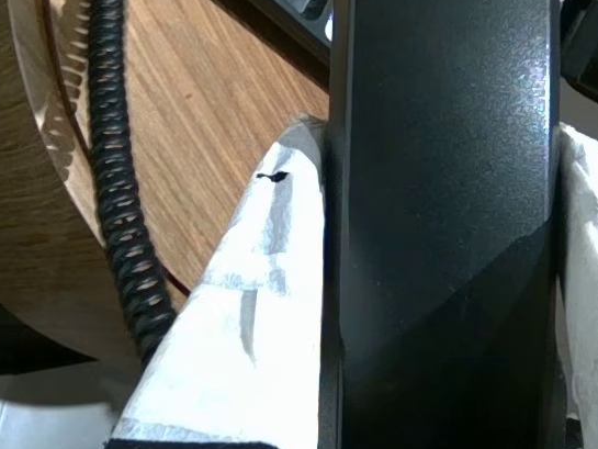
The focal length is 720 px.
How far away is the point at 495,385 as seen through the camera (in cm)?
9.4

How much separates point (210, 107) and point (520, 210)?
0.282 metres

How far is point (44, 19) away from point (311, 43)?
0.135 metres

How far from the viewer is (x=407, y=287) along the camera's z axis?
9.4 centimetres

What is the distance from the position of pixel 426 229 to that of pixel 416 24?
2.8 cm

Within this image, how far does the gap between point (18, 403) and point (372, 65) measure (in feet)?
1.949

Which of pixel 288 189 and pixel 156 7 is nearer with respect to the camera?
pixel 288 189

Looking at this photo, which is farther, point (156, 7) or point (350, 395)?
point (156, 7)

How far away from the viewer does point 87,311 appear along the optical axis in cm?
35.3

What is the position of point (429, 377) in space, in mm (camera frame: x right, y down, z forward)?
(18, 20, 94)

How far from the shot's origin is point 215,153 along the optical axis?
361 mm

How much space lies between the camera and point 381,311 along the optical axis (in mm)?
95

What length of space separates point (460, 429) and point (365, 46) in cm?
5.3

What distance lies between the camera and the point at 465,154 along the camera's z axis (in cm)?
9.4

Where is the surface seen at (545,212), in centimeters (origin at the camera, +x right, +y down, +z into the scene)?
(3.3, -0.2, 9.3)

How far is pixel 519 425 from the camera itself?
0.307ft

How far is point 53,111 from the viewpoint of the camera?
0.972ft

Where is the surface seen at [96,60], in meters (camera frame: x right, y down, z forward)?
(-0.082, -0.068, 0.301)

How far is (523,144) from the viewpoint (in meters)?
0.093

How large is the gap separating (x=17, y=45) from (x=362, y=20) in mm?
230

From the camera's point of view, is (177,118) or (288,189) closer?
(288,189)
